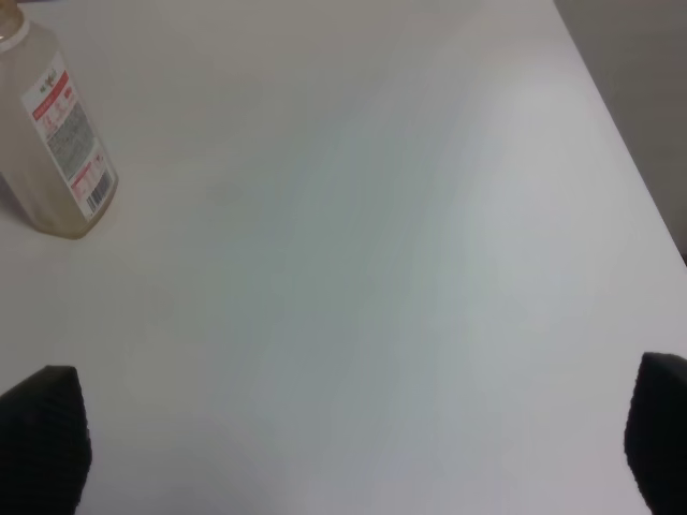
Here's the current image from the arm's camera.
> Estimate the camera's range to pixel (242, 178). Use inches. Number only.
18.1
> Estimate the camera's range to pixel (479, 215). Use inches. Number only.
17.2
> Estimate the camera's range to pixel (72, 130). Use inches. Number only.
15.1
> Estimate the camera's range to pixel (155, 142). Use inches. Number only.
19.0
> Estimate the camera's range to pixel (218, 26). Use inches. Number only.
22.5
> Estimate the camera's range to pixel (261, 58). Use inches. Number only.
21.4
